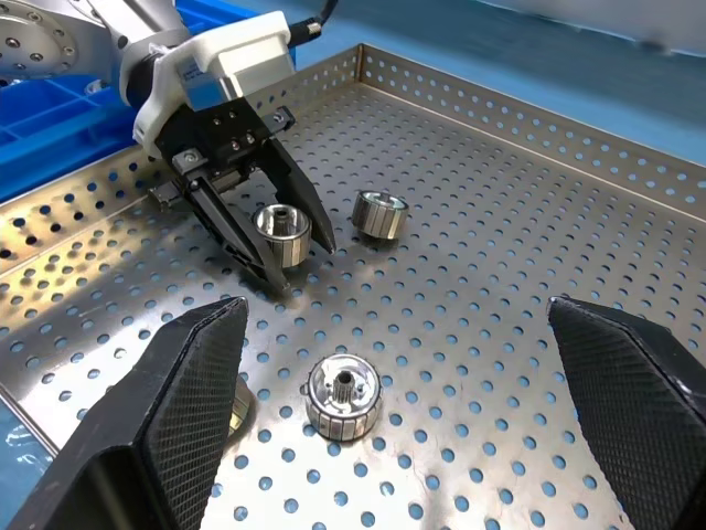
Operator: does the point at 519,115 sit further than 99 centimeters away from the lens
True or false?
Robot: false
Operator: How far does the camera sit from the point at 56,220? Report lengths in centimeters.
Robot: 26.3 centimeters, roughly.
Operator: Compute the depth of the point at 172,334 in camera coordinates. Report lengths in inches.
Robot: Approximately 3.1 inches.
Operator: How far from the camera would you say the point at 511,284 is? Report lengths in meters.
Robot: I'd estimate 0.284 meters.
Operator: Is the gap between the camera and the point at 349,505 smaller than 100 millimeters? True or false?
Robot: false
